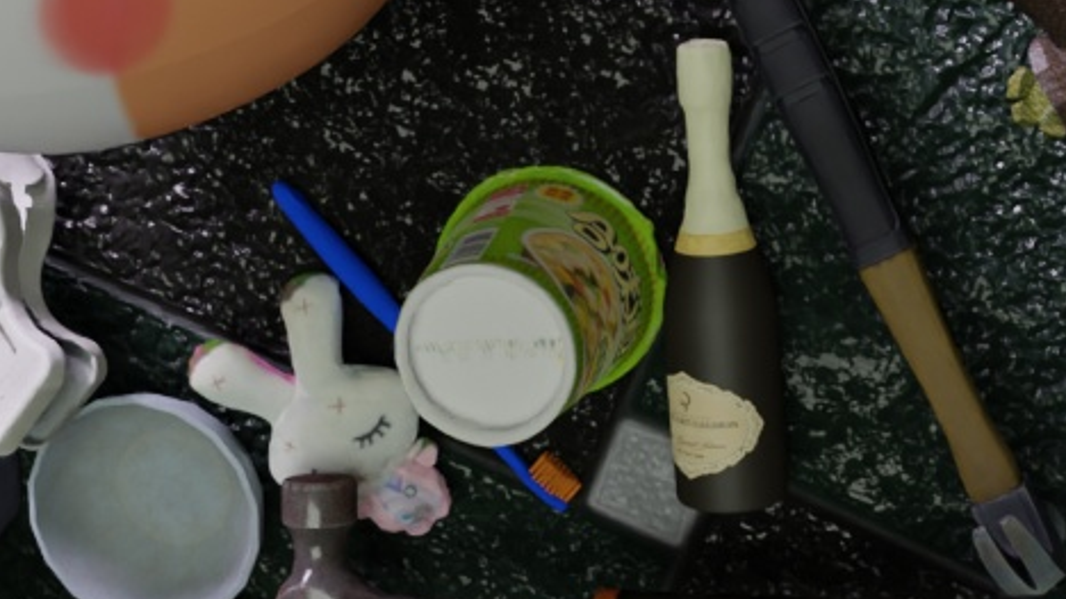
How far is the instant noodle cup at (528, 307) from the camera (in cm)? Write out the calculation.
Endpoints: (525, 167), (525, 442)
Actual size: about 10.7 cm
Apparent size = 442 - 167 = 275 px
Focal length: about 2090 px
Distance = focal length * actual size / apparent size = 2090 * 10.7 / 275 = 81.3 cm
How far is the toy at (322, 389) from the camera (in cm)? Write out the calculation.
Endpoints: (283, 293), (444, 518)
Actual size: about 11.6 cm
Apparent size = sqrt((444 - 283)^2 + (518 - 293)^2) = 277 px
Distance = focal length * actual size / apparent size = 2090 * 11.6 / 277 = 87.5 cm
